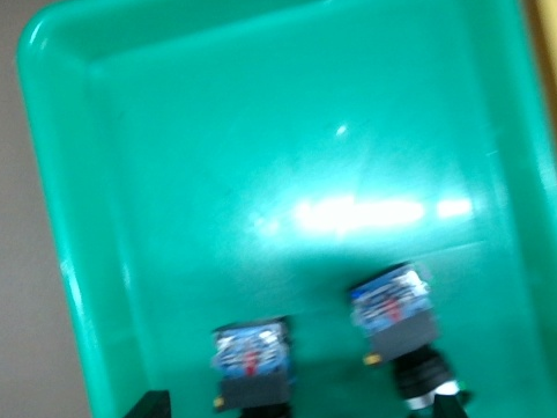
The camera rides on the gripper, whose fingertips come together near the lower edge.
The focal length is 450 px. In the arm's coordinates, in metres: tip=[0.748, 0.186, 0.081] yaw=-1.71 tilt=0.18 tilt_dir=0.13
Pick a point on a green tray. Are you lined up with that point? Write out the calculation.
Green tray: at (261, 133)
Where the gripper would land: (322, 360)
Error right in the picture ~ -0.031 m
Error up in the picture ~ 0.124 m
Picture right, in the arm's axes = (cos(yaw), sin(yaw)) = (cos(-1.71), sin(-1.71)) = (-0.139, -0.990)
Picture up, in the arm's axes = (-sin(yaw), cos(yaw)) = (0.990, -0.139)
Move = error right * picture right + error up * picture up = -0.031 * (-0.139, -0.990) + 0.124 * (0.990, -0.139) = (0.127, 0.013) m
New position = tip + move = (0.748, 0.186) + (0.127, 0.013) = (0.875, 0.199) m
Distance to move = sqrt(0.127**2 + 0.013**2) = 0.128 m
Lined up (within 0.02 m)? 0.128 >= 0.02, so no
